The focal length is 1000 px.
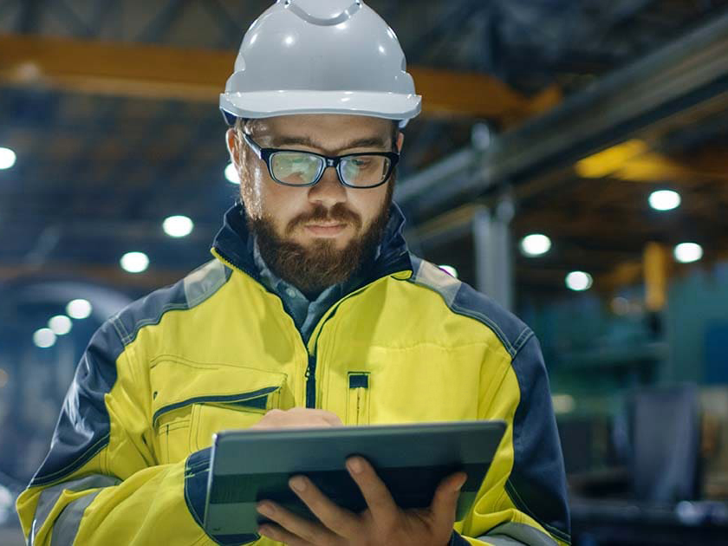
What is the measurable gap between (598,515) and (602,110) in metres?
2.44

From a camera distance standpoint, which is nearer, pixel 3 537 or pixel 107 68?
pixel 107 68

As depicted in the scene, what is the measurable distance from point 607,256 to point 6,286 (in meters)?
6.61

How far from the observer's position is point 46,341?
11144 mm

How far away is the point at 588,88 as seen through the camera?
6.42m

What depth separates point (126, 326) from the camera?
4.64 feet

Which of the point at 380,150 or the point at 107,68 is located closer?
the point at 380,150

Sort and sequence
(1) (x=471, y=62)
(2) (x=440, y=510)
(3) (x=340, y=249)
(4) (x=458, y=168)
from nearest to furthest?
(2) (x=440, y=510)
(3) (x=340, y=249)
(4) (x=458, y=168)
(1) (x=471, y=62)

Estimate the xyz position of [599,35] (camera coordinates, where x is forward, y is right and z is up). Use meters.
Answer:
(9.03, 2.09, 2.11)

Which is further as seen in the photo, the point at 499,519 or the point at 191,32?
the point at 191,32

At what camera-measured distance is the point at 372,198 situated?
140 centimetres

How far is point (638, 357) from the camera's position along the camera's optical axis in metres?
10.2

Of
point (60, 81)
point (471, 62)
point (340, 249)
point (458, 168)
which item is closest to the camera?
point (340, 249)

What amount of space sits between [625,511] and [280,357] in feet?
14.5

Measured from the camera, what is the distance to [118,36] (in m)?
8.37

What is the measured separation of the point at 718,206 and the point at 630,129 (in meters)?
1.75

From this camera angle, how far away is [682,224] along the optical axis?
27.6 feet

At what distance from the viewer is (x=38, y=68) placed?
6701 mm

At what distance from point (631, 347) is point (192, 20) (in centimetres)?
525

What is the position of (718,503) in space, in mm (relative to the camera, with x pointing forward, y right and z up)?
(4909, 1703, -1109)

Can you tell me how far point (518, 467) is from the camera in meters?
1.34

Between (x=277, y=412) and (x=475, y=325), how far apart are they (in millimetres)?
368

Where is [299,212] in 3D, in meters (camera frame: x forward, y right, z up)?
(1.39, -0.09, 0.08)
